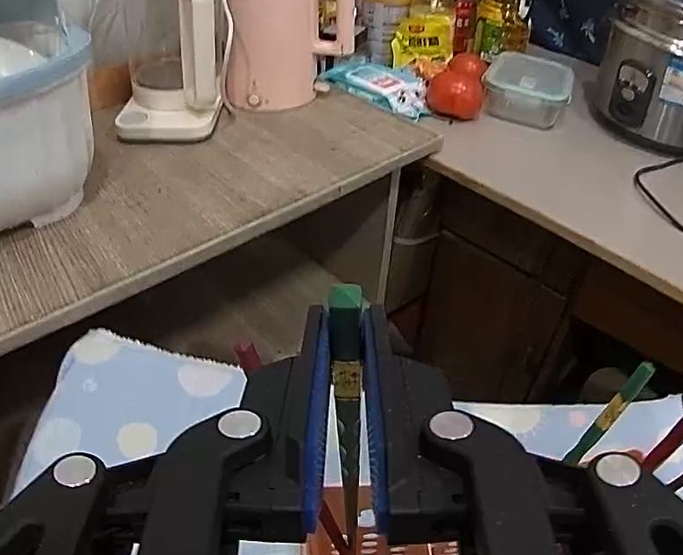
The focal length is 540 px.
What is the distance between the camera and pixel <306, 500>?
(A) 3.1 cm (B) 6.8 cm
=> (B) 6.8 cm
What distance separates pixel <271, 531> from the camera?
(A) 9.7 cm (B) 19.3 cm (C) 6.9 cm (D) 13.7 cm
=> (C) 6.9 cm
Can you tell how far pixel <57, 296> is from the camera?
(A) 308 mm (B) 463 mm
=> (B) 463 mm
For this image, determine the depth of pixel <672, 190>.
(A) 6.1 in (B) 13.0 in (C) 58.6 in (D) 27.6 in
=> (D) 27.6 in
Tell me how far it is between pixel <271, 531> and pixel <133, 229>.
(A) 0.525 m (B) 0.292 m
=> (A) 0.525 m
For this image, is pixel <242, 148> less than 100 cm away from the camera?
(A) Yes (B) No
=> (A) Yes
